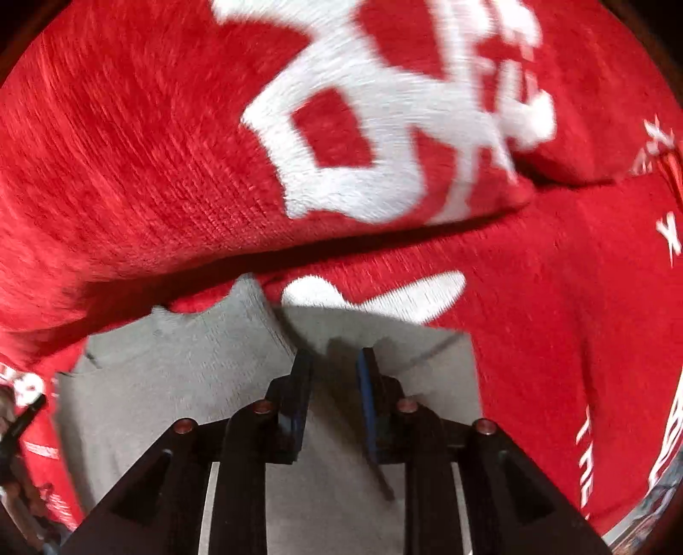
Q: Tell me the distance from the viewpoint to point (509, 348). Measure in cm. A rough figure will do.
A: Looks like 13 cm.
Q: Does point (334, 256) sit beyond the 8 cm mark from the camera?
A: Yes.
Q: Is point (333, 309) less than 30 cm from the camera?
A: Yes.
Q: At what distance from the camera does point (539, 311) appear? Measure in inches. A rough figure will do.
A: Estimated at 5 in.
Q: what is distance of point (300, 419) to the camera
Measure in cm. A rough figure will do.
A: About 8 cm from the camera.
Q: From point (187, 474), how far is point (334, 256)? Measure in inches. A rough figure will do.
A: About 5 in, straight-line.
